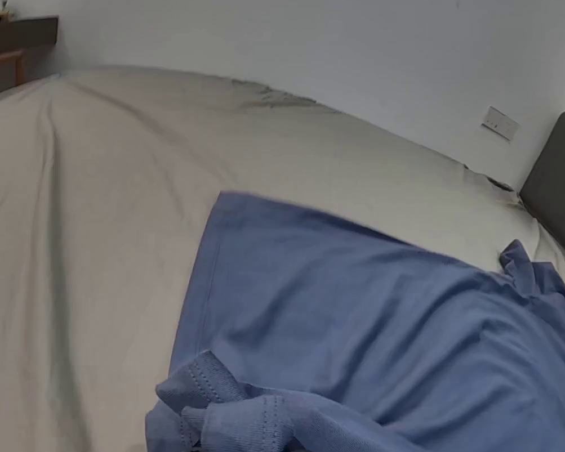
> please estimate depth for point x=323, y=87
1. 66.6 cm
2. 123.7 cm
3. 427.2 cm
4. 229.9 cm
2
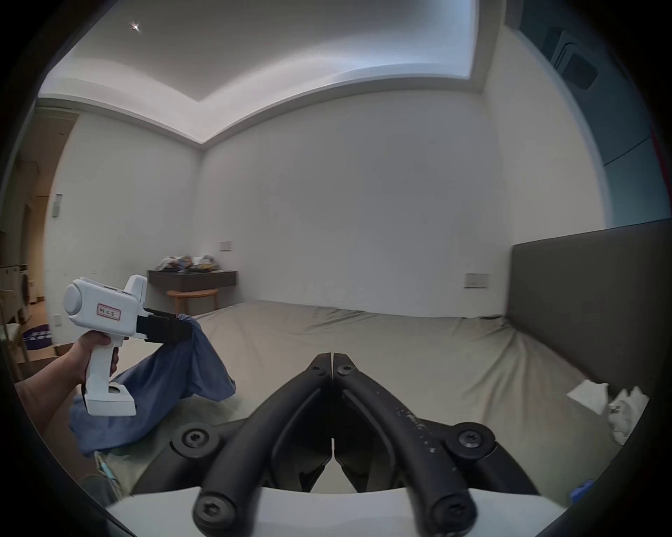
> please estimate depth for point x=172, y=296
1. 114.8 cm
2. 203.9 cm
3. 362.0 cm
1
